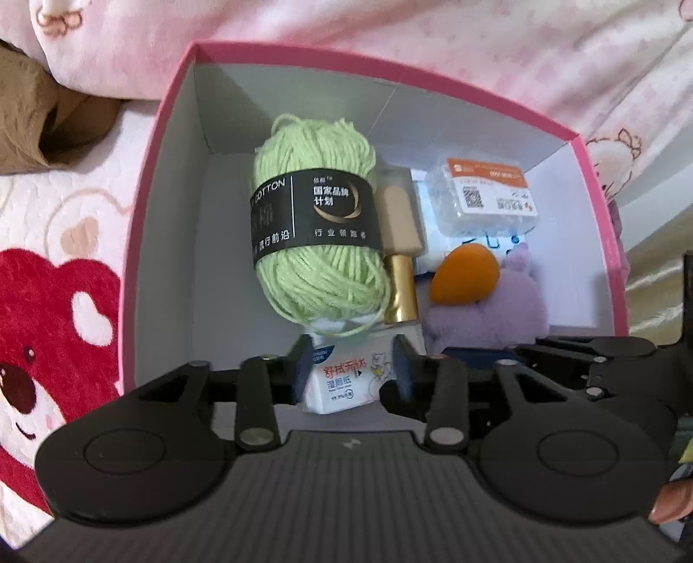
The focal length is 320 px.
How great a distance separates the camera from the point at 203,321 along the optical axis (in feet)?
0.622

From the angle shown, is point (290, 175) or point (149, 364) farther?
point (290, 175)

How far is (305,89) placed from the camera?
16.4 centimetres

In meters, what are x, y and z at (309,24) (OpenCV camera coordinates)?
(-0.025, -0.148, 0.153)

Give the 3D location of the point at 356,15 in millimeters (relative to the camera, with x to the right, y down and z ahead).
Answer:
(4, -154, 152)

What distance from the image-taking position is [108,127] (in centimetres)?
19.2

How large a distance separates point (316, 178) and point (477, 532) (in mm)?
155

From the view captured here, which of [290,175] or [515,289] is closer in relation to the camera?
[290,175]

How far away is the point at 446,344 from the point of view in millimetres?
214

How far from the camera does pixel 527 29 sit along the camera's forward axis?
15.3 centimetres

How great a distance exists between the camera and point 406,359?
0.365 feet

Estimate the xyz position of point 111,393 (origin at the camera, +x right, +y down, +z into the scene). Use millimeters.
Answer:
(-160, 82, 160)

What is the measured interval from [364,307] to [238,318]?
0.087 m

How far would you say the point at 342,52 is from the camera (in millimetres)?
141

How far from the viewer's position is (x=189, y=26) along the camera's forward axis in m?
0.133

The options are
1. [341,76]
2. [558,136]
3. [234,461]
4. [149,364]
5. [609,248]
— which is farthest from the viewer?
[558,136]

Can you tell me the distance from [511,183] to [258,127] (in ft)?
0.642

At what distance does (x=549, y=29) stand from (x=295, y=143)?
20.0 centimetres

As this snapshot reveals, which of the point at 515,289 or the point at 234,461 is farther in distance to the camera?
the point at 515,289

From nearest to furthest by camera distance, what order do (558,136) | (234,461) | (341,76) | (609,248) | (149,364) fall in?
(234,461)
(149,364)
(341,76)
(609,248)
(558,136)

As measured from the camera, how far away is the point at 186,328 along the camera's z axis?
17.1cm

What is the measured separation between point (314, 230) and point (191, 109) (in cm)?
10.0

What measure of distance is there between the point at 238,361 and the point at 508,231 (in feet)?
0.743
